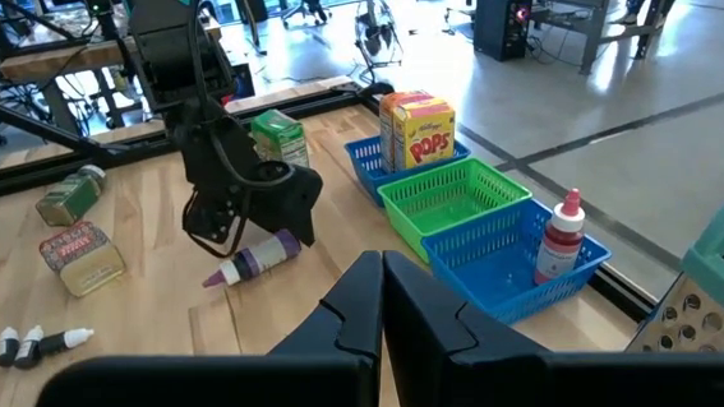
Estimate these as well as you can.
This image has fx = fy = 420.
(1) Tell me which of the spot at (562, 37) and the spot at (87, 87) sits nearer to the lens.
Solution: the spot at (87, 87)
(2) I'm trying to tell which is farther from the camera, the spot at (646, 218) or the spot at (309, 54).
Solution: the spot at (309, 54)
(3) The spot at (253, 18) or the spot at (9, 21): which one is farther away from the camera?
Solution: the spot at (253, 18)
